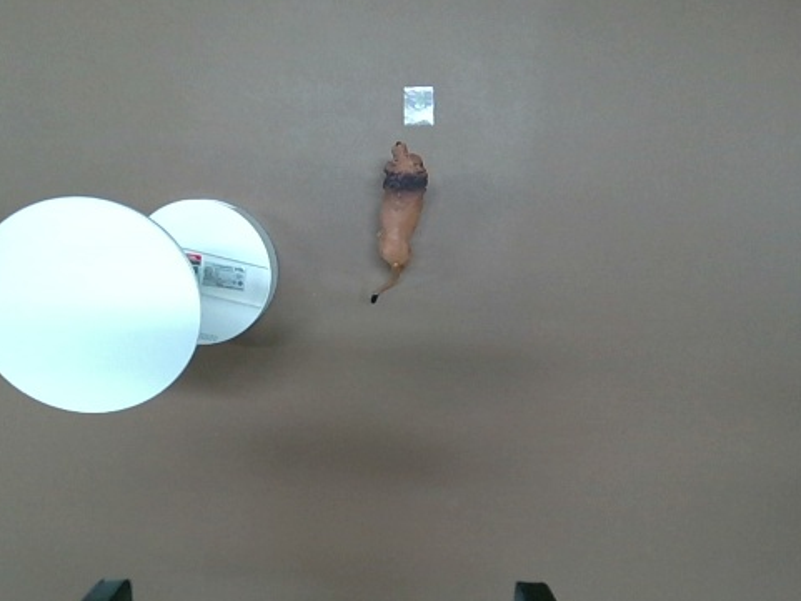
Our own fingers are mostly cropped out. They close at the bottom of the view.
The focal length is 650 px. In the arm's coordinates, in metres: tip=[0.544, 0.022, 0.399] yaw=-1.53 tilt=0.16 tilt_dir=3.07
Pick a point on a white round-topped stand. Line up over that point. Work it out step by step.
White round-topped stand: pixel (82, 302)
Spot straight below the gripper: (362, 312)
Gap right in the picture ≈ -0.141 m
Gap up in the picture ≈ 0.048 m
Picture right, in the arm's axes = (cos(yaw), sin(yaw)) = (cos(-1.53), sin(-1.53)) = (0.041, -0.999)
Picture up, in the arm's axes = (-sin(yaw), cos(yaw)) = (0.999, 0.041)
Move = gap right × picture right + gap up × picture up = -0.141 × (0.041, -0.999) + 0.048 × (0.999, 0.041) = (0.042, 0.143) m
New position = tip + move = (0.544, 0.022) + (0.042, 0.143) = (0.586, 0.165) m
Length of the move = √(0.042² + 0.143²) = 0.149 m
Already lined up (within 0.02 m)? 0.149 ≥ 0.02, so no
